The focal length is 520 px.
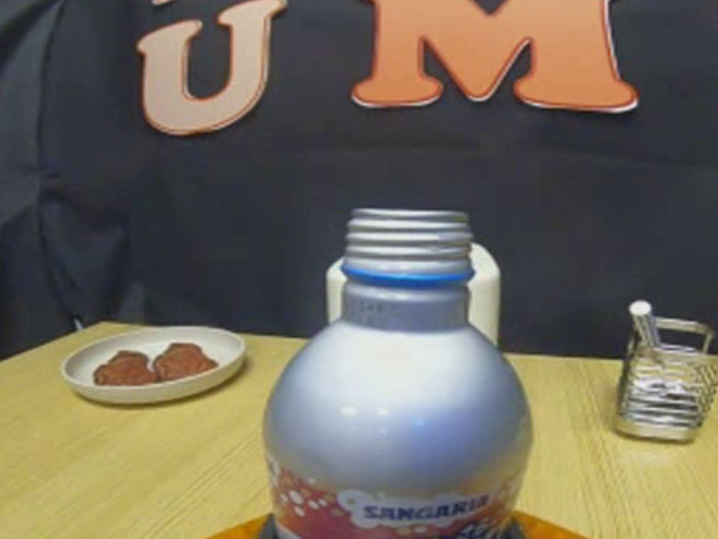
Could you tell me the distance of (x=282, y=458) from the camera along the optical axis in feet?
0.350

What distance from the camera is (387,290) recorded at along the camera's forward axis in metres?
0.105

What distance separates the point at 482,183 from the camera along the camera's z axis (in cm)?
69.5

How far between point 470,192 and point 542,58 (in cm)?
25.1

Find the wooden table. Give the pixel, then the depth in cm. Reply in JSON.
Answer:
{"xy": [10, 477], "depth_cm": 32.0}

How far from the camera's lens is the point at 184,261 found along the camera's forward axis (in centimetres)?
89.2

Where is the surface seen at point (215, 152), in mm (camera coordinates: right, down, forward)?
(-242, -232, 832)

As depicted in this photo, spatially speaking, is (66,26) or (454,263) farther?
(66,26)

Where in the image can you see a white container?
[483,293]

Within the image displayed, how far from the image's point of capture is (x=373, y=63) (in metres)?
0.715

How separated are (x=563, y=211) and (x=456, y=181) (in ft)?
0.512

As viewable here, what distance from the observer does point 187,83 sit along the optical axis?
0.830m

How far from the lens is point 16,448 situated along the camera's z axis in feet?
1.225

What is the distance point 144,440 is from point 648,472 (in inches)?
16.58

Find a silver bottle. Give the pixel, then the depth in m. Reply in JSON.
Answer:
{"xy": [395, 453], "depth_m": 0.094}

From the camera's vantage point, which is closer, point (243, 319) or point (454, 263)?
point (454, 263)

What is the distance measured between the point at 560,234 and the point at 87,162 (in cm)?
86.2

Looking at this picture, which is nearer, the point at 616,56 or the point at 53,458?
the point at 53,458

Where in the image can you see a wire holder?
[669, 381]

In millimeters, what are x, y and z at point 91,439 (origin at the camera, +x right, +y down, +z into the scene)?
(-250, 171, 406)

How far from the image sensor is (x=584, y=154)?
636 mm
